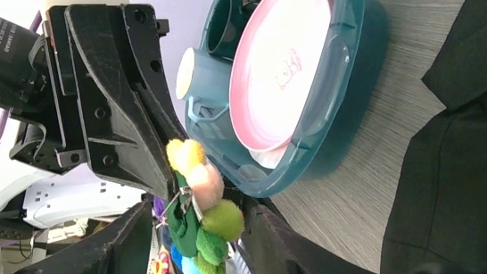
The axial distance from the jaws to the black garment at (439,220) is 52 mm.
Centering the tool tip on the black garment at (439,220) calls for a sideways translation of 174 mm to the right.
